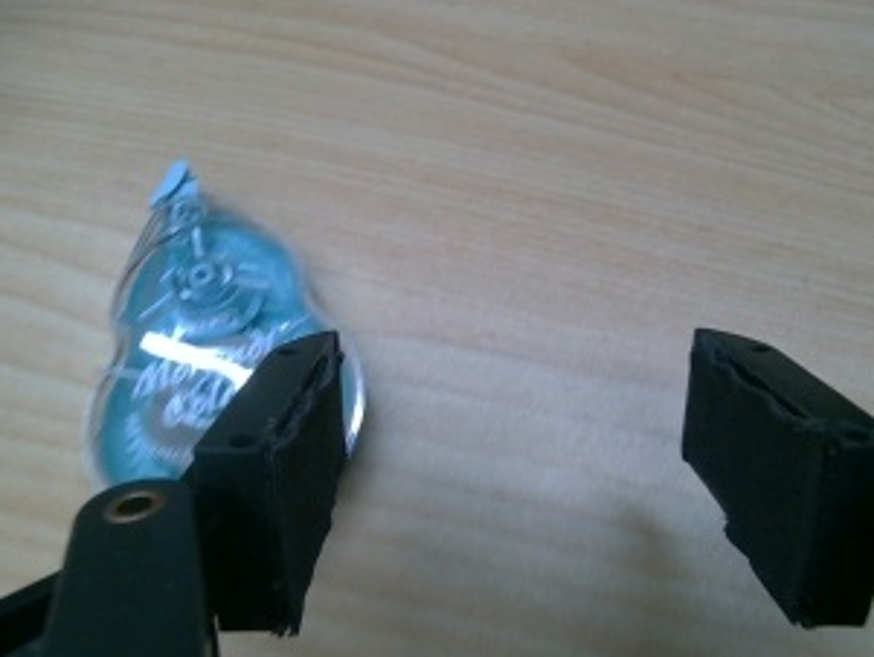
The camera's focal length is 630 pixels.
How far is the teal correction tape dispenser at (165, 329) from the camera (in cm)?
12.8
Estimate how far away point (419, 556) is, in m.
0.116
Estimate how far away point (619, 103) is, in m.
0.180
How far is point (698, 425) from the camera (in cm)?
9.3
